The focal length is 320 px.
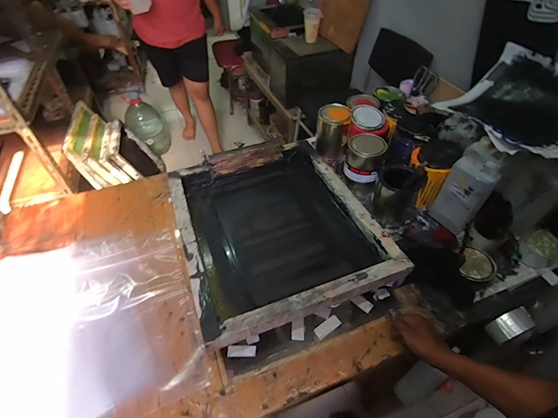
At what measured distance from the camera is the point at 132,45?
2.463m

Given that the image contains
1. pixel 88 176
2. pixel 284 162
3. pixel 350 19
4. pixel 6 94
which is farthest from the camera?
pixel 88 176

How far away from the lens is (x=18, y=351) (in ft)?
2.272

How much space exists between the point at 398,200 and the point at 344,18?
101.2 centimetres

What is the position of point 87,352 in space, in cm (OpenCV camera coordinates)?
(-38.5, 29.0, 64.5)

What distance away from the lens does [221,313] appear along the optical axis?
0.641m

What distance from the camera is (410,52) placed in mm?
1310

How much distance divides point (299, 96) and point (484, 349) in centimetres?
132.5

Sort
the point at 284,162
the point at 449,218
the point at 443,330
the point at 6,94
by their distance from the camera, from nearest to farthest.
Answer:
the point at 443,330 < the point at 449,218 < the point at 284,162 < the point at 6,94

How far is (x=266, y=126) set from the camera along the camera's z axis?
2.124 m

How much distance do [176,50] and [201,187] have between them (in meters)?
1.242

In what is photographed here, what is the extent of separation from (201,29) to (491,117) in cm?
153.0

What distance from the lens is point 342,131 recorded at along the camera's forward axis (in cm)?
99.7

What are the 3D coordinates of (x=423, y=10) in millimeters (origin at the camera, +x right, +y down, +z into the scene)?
(504, -692, 1114)

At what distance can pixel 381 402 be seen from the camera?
1294 millimetres

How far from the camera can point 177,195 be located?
879mm

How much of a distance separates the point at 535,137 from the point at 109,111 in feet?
8.579

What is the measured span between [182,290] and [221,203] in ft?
0.869

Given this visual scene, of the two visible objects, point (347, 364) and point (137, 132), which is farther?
point (137, 132)

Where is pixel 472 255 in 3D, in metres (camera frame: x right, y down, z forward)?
(0.489, 0.118, 0.809)

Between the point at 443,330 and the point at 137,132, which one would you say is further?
the point at 137,132

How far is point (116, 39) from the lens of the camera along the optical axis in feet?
7.896

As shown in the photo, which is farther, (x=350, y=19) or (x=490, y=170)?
(x=350, y=19)
